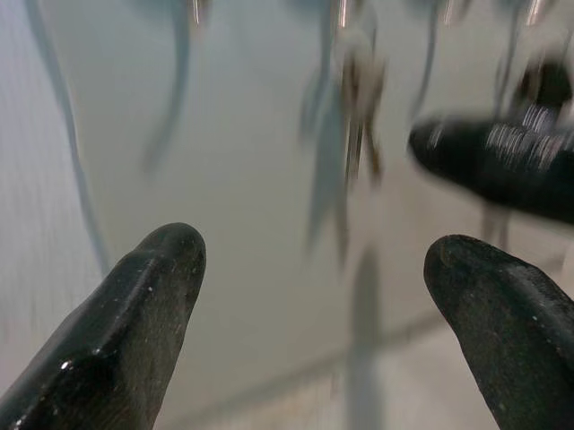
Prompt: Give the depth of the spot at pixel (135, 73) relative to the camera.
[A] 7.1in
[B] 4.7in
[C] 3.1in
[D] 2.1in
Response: [B]

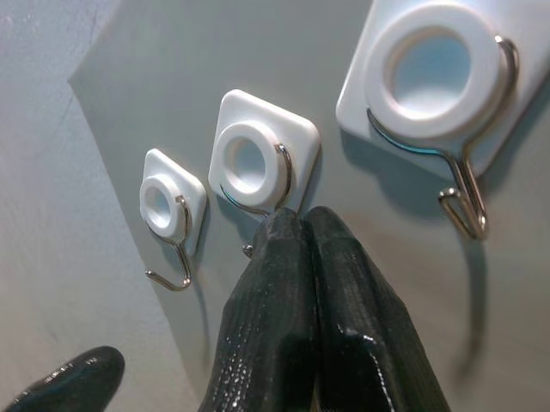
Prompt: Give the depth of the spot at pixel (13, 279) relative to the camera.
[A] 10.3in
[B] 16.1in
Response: [B]

